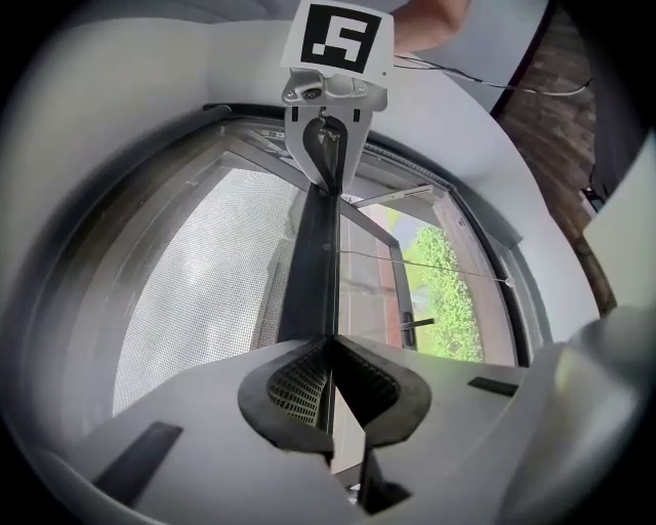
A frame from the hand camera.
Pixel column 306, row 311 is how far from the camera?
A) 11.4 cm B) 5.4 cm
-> A)
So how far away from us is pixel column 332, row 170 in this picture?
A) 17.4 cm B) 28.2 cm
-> A)
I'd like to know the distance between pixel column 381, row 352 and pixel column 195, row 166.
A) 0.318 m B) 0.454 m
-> B)
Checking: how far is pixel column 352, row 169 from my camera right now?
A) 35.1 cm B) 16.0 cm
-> B)
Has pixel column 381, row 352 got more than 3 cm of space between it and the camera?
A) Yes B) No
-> A)
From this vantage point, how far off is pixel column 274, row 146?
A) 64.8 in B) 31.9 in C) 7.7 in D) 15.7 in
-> D)
